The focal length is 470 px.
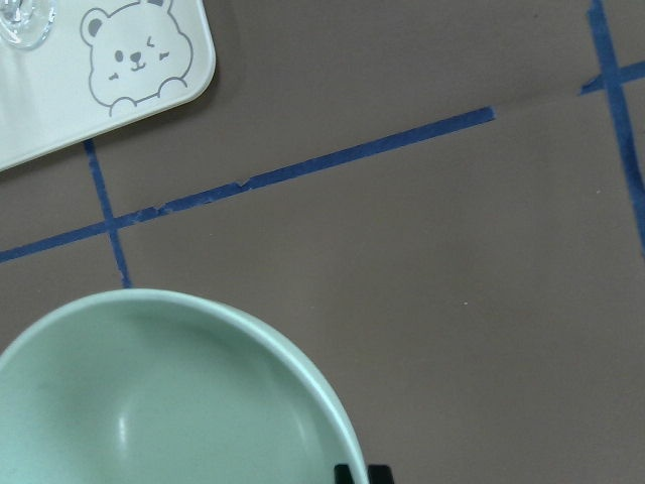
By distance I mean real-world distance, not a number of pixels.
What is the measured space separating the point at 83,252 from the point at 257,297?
174 millimetres

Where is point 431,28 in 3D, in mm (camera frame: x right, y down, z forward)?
(74, -146, 321)

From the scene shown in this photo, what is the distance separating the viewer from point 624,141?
11.62 inches

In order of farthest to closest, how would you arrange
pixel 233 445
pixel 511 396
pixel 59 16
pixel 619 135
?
1. pixel 59 16
2. pixel 511 396
3. pixel 619 135
4. pixel 233 445

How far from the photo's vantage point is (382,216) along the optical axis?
0.34 meters

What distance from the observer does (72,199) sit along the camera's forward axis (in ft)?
1.38

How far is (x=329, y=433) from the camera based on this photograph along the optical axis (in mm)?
185

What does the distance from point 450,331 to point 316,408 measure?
0.18 metres

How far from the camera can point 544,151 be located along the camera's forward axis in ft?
1.01

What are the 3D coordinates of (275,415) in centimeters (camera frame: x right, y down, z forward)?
(-2.0, 7.2, 19.0)

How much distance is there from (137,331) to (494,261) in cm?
23.8

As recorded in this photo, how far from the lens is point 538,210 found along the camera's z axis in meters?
0.31

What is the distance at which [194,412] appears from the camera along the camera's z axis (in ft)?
0.63

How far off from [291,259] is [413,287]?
3.80 inches

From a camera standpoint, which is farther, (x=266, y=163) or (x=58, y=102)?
(x=58, y=102)

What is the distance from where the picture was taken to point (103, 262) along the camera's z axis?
41.8 centimetres

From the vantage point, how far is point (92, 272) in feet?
1.38

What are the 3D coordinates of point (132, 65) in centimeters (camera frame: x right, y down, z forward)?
(-15.9, -14.6, 38.7)

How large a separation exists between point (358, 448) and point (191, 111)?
30.0 centimetres

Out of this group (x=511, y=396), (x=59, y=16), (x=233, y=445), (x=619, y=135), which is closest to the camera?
(x=233, y=445)

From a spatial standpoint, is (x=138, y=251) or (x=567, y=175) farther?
(x=138, y=251)

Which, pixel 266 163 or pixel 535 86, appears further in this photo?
pixel 266 163

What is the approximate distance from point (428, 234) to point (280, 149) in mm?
130
